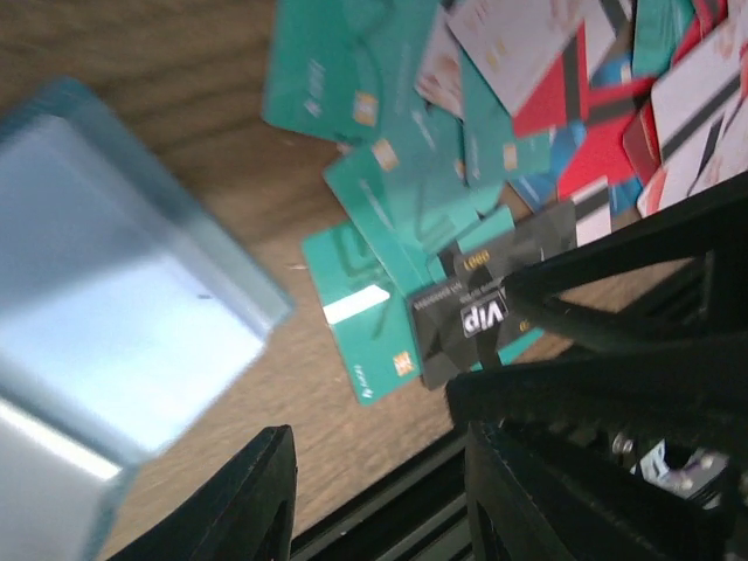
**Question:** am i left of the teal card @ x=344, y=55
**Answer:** no

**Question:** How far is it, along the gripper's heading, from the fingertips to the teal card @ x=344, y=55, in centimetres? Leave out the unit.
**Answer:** 12.0

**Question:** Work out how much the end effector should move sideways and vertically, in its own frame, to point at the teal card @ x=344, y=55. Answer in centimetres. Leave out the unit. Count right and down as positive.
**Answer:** -1.4, -7.8

